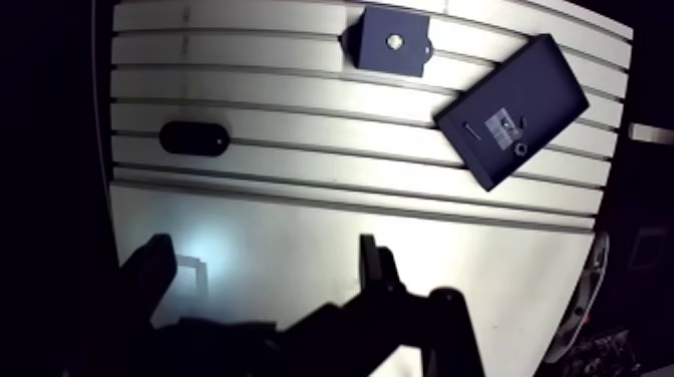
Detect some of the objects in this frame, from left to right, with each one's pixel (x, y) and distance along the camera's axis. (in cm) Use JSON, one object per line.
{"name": "black oval object", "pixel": [181, 137], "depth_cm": 49.4}
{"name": "dark blue box", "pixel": [386, 40], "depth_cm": 40.1}
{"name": "dark blue tray", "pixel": [496, 125], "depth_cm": 49.2}

